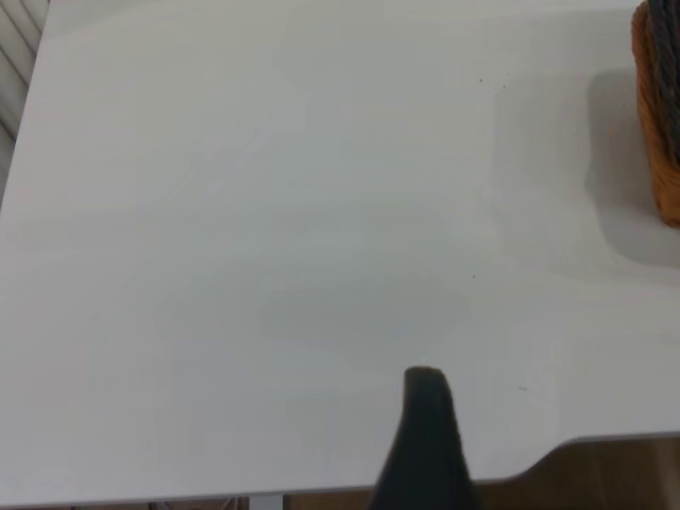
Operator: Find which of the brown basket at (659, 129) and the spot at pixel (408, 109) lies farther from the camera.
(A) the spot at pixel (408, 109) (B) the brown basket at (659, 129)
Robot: (A) the spot at pixel (408, 109)
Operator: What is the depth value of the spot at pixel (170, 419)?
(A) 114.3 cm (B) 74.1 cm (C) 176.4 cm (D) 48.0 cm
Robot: (D) 48.0 cm
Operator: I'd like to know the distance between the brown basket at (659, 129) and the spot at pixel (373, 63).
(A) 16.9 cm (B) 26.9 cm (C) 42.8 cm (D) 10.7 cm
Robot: (B) 26.9 cm
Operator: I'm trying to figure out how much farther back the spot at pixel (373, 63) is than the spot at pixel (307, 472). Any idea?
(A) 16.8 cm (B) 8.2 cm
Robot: (A) 16.8 cm
